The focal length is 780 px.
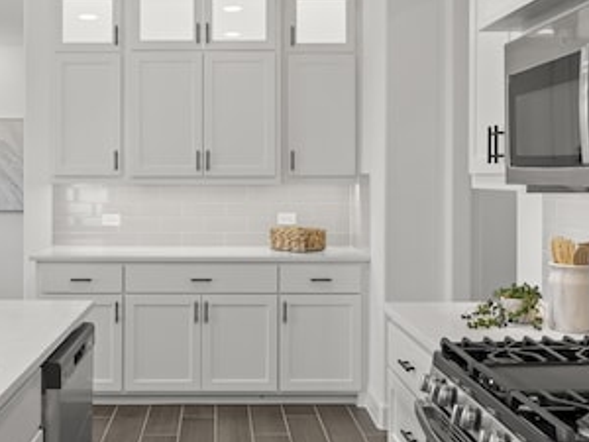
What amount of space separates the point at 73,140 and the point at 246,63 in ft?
3.75

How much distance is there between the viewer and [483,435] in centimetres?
171

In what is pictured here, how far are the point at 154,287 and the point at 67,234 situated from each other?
83 centimetres

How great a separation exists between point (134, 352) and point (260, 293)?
2.61 ft

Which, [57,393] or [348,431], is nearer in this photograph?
[57,393]

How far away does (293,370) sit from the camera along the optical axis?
461 centimetres

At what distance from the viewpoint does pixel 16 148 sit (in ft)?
22.7

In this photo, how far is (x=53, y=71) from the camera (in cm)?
454

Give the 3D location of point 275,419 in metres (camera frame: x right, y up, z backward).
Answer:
(-0.11, -1.08, -4.41)

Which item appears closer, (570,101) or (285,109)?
(570,101)

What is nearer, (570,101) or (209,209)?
(570,101)

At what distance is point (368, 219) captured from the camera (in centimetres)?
484

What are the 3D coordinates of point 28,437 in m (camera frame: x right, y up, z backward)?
(-0.67, -0.54, -1.97)

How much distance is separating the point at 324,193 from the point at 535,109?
300cm

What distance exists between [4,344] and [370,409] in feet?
9.23

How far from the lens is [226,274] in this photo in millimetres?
4512

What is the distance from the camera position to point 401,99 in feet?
13.7

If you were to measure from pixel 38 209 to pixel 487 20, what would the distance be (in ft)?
10.8

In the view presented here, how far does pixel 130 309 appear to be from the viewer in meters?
4.47

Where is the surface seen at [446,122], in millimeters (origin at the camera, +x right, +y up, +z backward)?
(786, 517, -4147)

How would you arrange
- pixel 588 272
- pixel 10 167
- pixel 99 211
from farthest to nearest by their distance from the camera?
1. pixel 10 167
2. pixel 99 211
3. pixel 588 272

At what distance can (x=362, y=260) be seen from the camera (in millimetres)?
4567

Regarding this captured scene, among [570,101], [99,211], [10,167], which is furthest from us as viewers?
[10,167]
